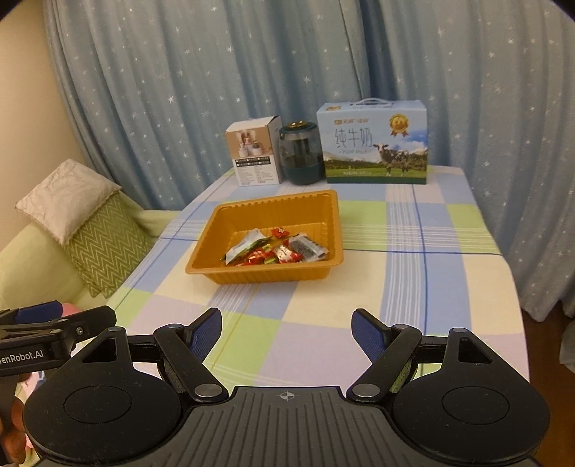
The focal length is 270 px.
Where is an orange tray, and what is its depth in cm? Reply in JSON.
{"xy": [312, 213], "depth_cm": 56.8}
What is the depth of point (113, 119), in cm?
107.3
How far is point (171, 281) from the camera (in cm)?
53.8
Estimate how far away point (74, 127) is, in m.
1.09
